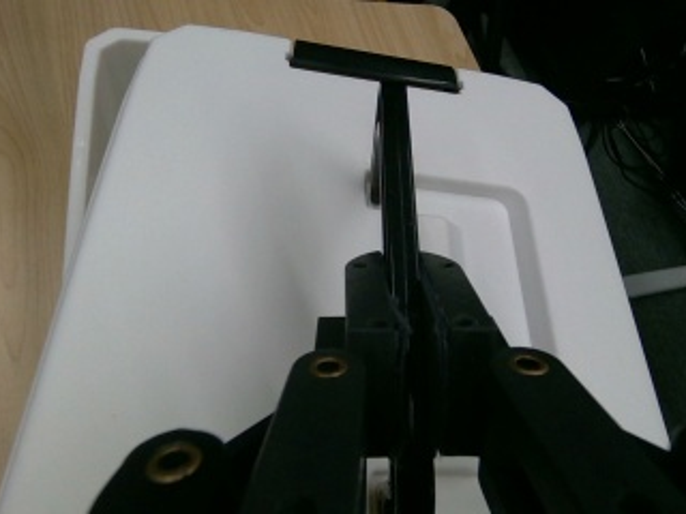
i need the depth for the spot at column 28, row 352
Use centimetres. 30 centimetres
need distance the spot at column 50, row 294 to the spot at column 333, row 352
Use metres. 0.31 metres
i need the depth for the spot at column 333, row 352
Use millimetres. 73 millimetres
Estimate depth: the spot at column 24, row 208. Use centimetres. 33 centimetres
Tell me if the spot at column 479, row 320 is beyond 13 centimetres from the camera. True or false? false
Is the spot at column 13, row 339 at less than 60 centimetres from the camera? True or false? true
